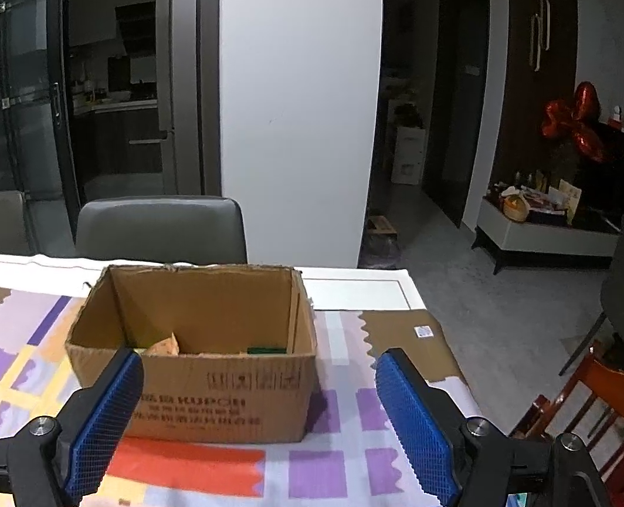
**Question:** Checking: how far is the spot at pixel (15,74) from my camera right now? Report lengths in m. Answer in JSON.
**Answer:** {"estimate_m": 1.119}

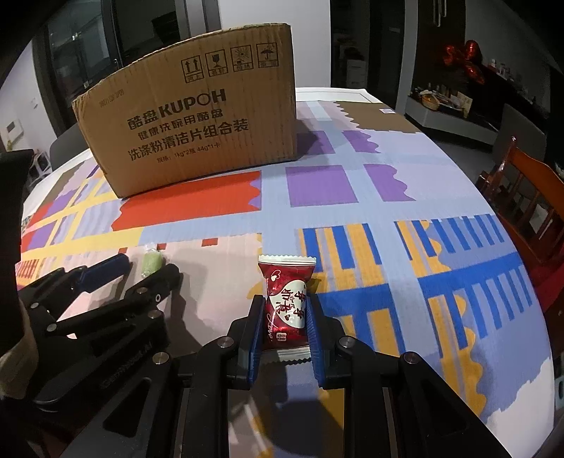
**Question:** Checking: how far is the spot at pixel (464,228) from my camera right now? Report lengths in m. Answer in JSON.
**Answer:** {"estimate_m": 0.165}

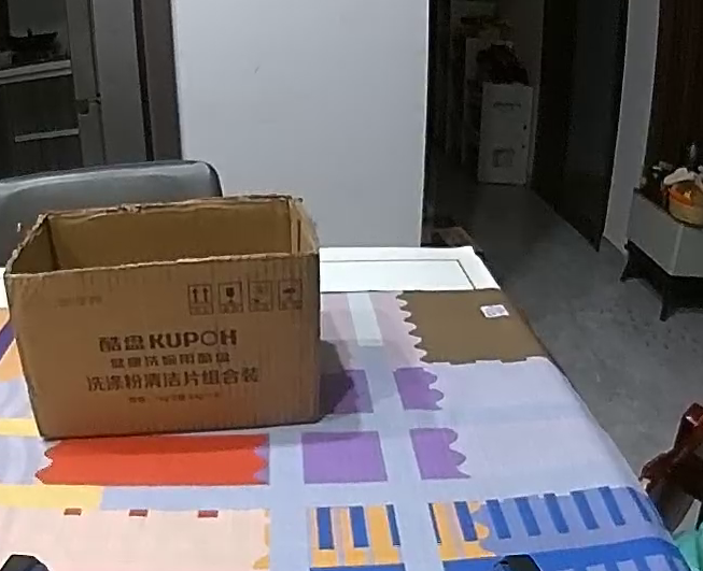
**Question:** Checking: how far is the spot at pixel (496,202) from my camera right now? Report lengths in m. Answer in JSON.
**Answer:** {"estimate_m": 3.507}

